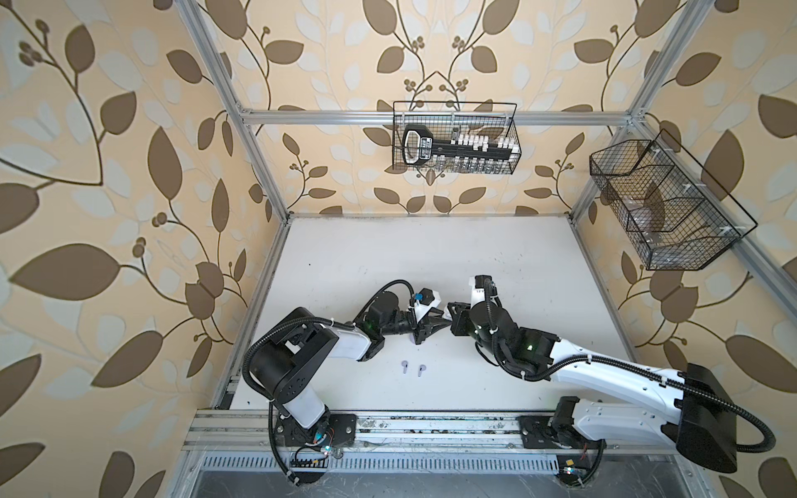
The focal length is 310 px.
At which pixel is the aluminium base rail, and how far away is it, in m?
(443, 443), 0.746 m
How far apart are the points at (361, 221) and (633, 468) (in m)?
1.068
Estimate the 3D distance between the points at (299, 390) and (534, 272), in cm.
84.9
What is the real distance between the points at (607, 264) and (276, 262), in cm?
117.2
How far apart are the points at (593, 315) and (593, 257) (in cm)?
29.0
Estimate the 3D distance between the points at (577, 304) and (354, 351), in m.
0.733
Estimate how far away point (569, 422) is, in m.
0.631
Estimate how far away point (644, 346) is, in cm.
90.3
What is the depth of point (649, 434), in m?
0.498
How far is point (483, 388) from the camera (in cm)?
81.8
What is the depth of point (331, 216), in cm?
122.8
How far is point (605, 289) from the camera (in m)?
1.064
